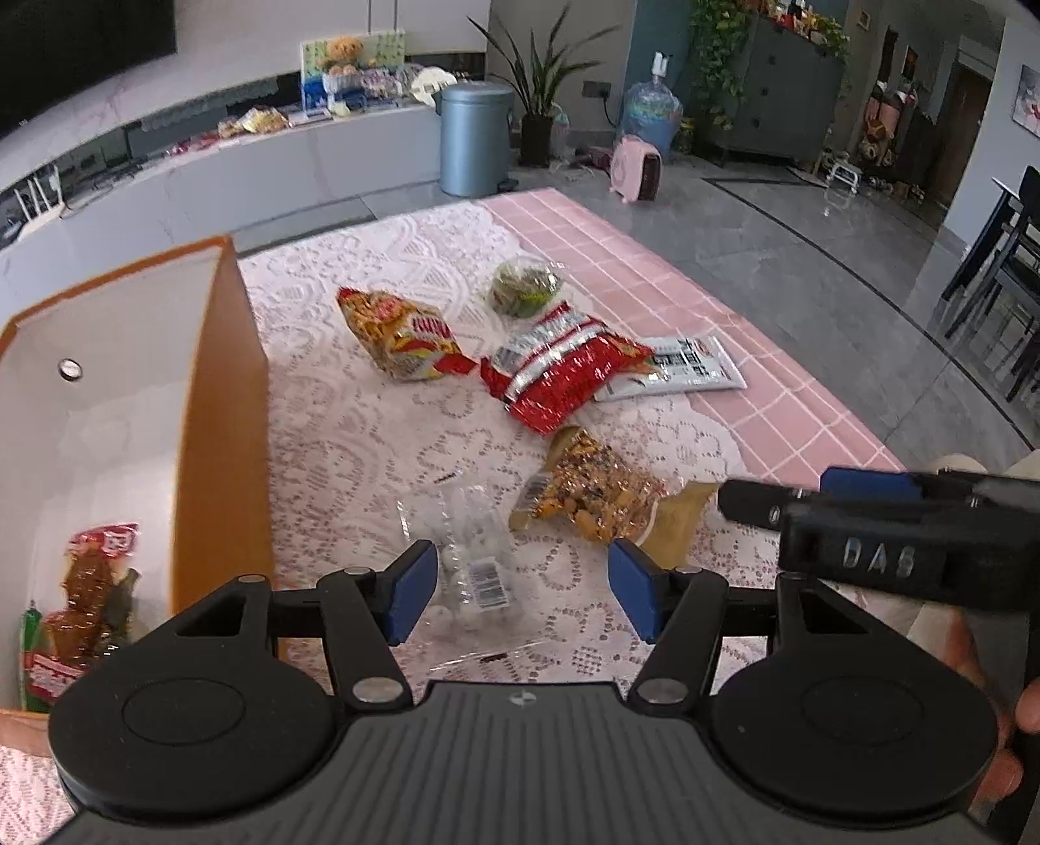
Between the white packet at (683, 371) and the green pack at (525, 290), which has the smaller pixel column number, counting from the image's left edge: the white packet at (683, 371) or the green pack at (525, 290)? Answer: The green pack
If the photo were mistakenly rotated 180 degrees and then flipped left-to-right, which side of centre would the orange box at (225, 416) be on, left or right? Answer: Left
